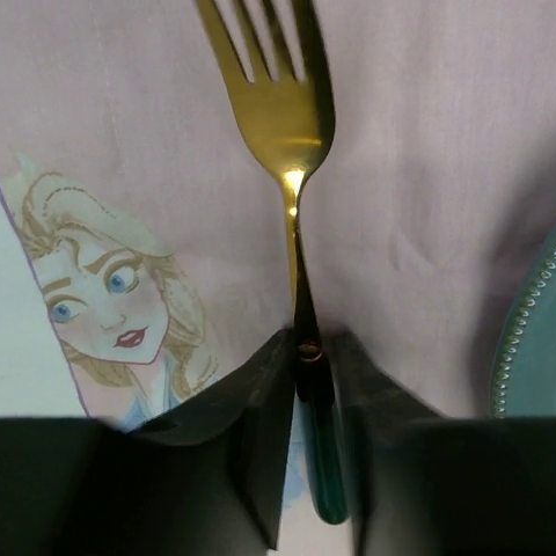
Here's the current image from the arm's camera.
Input: Which side of the fingers is the fork on, and how far over?
Output: 0.6 centimetres to the left
Input: Which side of the fingers is the cartoon girl at pixel [126, 315] on, and how far over?
Output: 6.4 centimetres to the left
Input: Range to the cartoon girl at pixel [126, 315]?
Output: about 15.3 centimetres
Input: What's the along-axis gap between the gripper tips and the fork?
Output: about 2.2 centimetres
